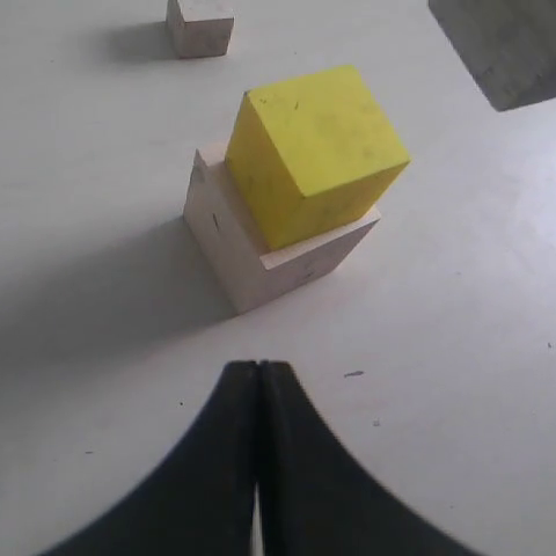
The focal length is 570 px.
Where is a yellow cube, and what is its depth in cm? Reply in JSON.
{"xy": [314, 153], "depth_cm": 25.6}
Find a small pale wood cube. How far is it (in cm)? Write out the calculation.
Pixel: (198, 23)
Opposite edges: (168, 28), (232, 28)
Size in the image = 232 - 168 = 64 px
Real size ≈ 5.0 cm
Depth = focal length × real size / size in the image = 570 × 5.0 / 64 = 44.5 cm
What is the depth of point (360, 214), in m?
0.31
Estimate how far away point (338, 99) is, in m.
0.27
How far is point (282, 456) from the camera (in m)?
0.08
